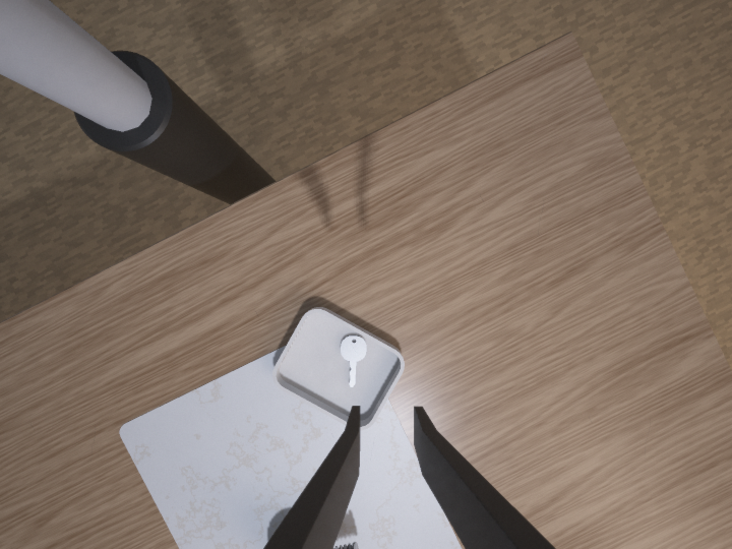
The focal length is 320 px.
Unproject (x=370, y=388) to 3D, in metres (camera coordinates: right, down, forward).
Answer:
(0.004, 0.112, 0.313)

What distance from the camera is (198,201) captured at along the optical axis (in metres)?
1.156

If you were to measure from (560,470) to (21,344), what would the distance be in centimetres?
54.9

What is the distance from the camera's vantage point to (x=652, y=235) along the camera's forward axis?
0.315 m

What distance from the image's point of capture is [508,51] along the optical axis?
1.153 m

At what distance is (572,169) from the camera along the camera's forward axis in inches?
12.30

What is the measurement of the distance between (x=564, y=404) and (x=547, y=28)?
1.394m

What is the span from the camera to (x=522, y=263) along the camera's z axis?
1.032ft

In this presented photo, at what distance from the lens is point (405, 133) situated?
30.9cm

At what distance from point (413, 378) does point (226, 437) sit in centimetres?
19.5

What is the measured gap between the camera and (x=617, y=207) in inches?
12.37

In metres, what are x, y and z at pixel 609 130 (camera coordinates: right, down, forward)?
(0.239, -0.141, 0.312)

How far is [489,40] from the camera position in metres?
1.151

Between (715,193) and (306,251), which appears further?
(715,193)

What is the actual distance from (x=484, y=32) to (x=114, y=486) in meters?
1.529
